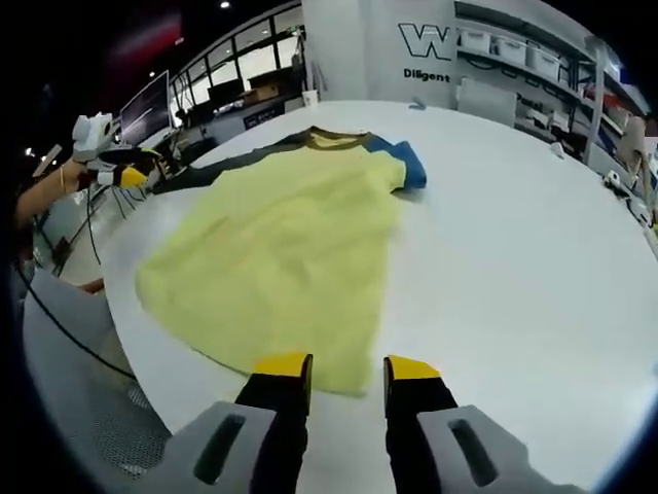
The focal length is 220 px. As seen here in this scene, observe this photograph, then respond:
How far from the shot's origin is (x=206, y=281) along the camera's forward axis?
0.190 metres

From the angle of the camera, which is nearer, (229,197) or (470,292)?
(470,292)

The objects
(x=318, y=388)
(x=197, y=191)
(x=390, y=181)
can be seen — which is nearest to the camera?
(x=318, y=388)

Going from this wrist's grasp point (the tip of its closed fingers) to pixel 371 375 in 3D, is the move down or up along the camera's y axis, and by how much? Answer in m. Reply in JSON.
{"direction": "down", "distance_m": 0.022}

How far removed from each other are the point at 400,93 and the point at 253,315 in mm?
2851

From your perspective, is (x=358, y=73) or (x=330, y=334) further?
(x=358, y=73)

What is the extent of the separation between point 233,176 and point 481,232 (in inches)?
15.43

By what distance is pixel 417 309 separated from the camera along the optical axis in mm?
155

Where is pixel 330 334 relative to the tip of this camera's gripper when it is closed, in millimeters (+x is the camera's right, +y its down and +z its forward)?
(-17, -1, 16)

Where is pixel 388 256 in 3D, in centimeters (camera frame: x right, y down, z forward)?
(4.4, 0.0, 19.3)

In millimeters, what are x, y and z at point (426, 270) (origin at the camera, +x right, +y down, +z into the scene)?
(76, 12, 179)

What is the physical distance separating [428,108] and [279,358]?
98.1 centimetres

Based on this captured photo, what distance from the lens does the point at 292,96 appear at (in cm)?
206.3

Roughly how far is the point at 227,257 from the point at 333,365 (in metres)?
0.153

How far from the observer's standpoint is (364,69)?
1.820 metres

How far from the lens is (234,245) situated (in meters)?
0.218

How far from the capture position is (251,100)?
177.1cm

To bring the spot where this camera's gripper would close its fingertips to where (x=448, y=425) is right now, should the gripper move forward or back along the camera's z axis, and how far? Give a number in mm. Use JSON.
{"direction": "back", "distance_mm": 81}

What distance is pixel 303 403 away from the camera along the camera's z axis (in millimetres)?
65

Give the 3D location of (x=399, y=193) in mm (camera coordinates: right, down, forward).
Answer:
(76, -79, 261)

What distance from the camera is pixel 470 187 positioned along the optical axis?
0.263 m

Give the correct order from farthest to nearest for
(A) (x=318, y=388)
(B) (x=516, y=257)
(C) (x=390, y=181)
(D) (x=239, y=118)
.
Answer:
(D) (x=239, y=118) → (C) (x=390, y=181) → (B) (x=516, y=257) → (A) (x=318, y=388)

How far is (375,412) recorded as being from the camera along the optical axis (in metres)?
0.109

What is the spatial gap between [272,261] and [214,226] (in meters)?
0.122

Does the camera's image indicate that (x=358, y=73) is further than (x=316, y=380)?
Yes

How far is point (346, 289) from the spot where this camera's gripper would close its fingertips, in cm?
4.8

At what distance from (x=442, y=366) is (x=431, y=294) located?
2.33 inches
